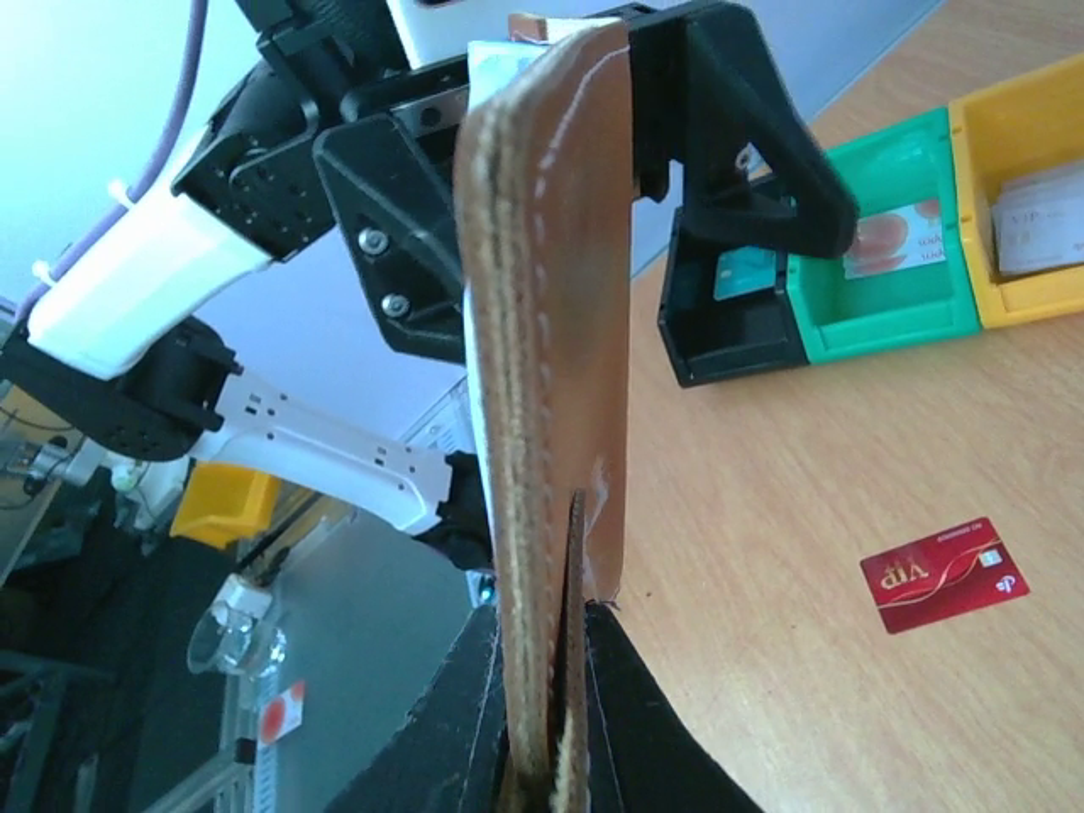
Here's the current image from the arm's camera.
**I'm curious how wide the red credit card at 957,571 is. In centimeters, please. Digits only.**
5.2

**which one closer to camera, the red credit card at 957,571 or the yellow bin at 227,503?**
red credit card

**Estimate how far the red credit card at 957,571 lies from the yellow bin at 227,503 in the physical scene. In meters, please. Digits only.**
0.929

